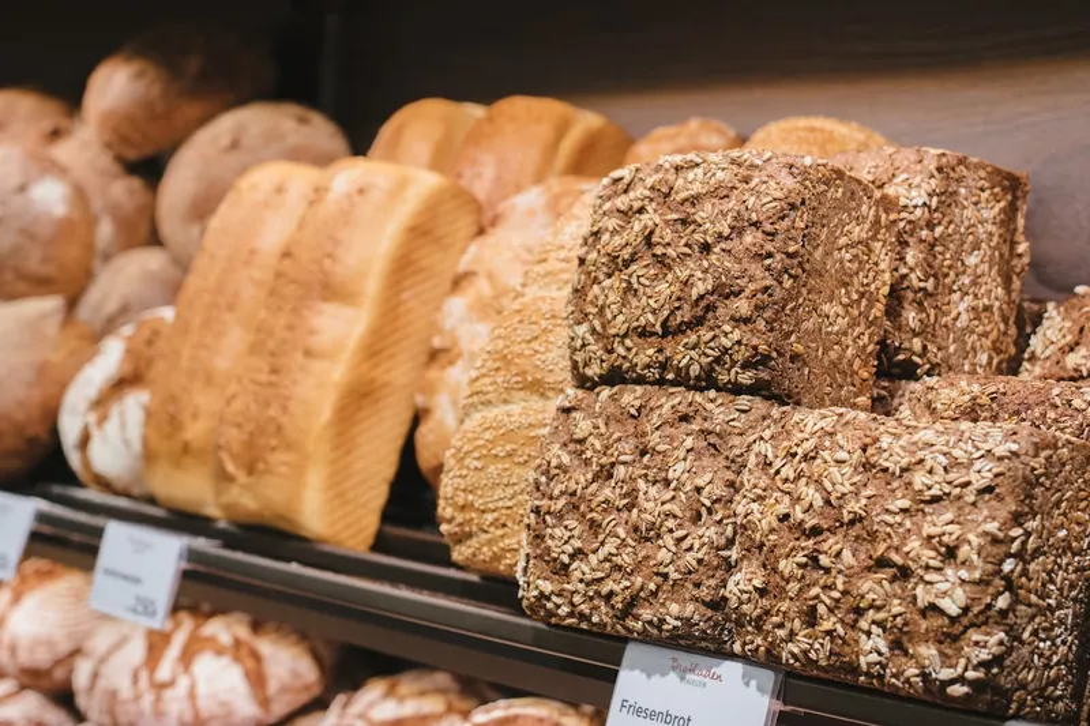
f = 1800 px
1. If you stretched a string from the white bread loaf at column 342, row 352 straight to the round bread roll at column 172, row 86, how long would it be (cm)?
Roughly 44.9 centimeters in a straight line.
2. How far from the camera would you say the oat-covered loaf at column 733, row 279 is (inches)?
Roughly 36.2 inches.
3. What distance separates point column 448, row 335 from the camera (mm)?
About 1223 millimeters from the camera.
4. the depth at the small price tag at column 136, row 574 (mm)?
Looks like 1237 millimeters.
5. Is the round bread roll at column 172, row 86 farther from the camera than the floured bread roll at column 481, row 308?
Yes
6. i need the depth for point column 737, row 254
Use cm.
Point column 737, row 254 sits about 92.1 centimeters away.
